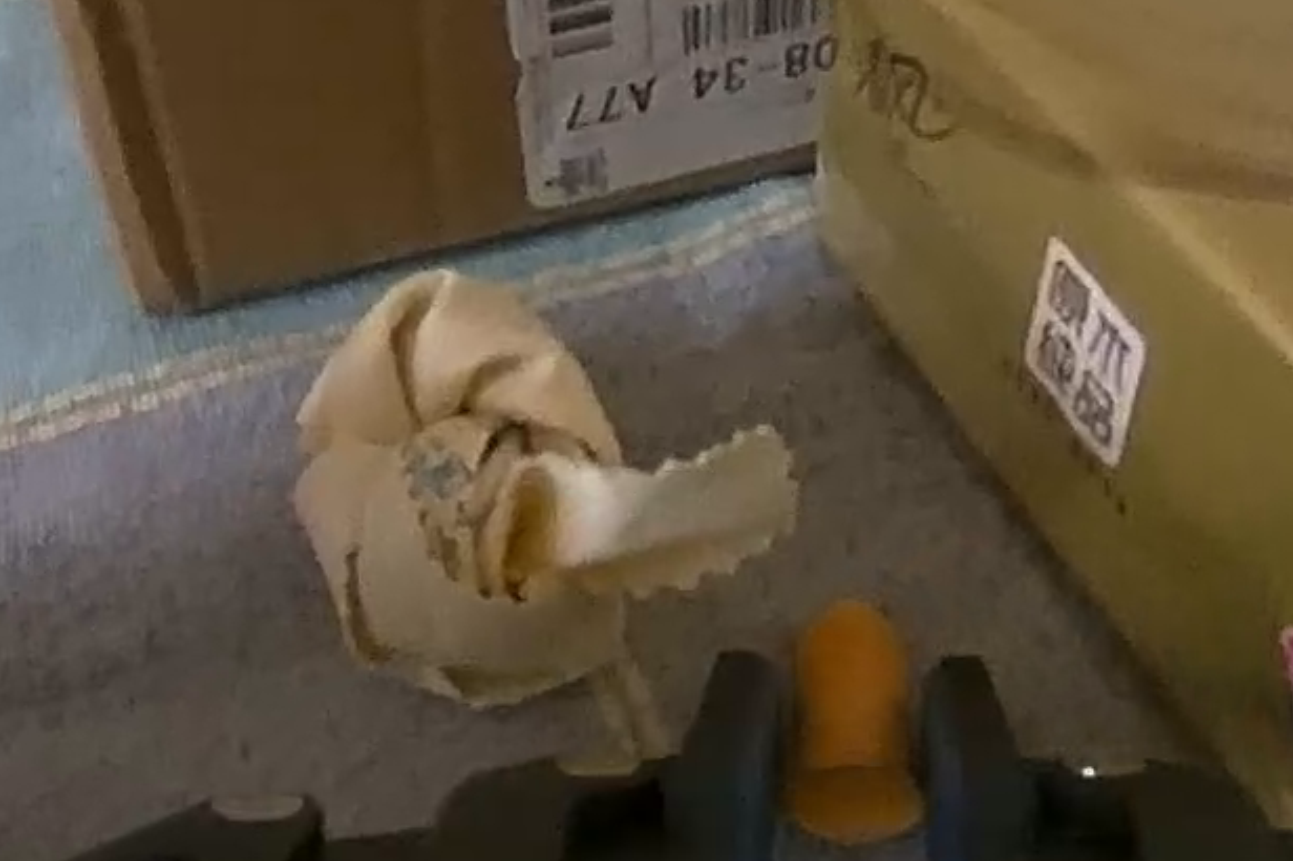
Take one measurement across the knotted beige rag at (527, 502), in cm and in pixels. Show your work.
Actual size ~ 4.0 cm
Edges: (426, 694), (591, 382)
Apparent size = sqrt((591 - 426)**2 + (694 - 382)**2) = 353 px
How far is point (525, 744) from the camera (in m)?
0.17
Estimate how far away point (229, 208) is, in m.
0.20
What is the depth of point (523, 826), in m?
0.09
